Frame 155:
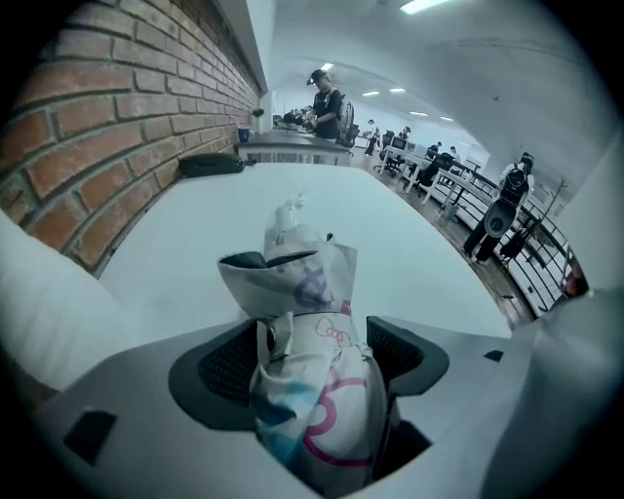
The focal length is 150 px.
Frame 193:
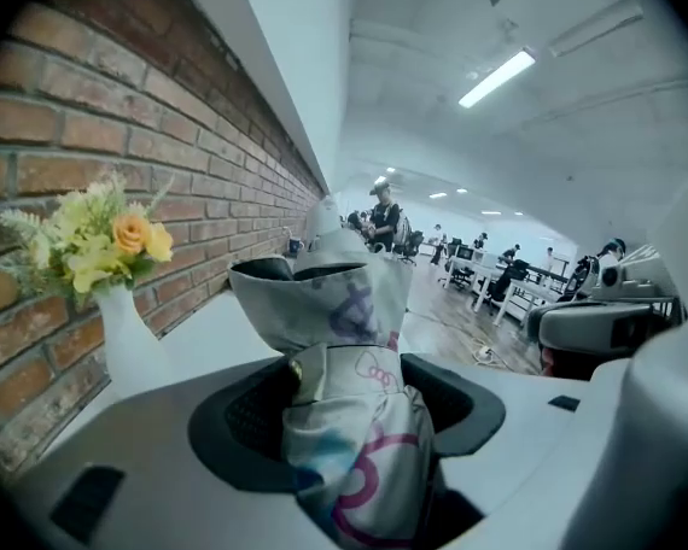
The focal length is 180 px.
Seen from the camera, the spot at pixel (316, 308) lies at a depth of 7.2 centimeters.
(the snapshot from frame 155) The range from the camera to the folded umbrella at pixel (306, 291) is 6.8 centimeters.
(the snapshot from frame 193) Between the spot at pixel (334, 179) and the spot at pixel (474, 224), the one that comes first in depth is the spot at pixel (334, 179).
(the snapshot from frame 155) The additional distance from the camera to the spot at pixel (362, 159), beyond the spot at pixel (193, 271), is 417.1 centimeters.
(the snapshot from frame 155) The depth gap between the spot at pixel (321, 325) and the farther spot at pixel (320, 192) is 22.8 centimeters.
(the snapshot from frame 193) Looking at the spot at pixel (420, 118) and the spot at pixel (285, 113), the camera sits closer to the spot at pixel (285, 113).
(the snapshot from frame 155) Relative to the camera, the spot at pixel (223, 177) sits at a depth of 31.3 centimeters.
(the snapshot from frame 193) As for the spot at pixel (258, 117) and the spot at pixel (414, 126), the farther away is the spot at pixel (414, 126).
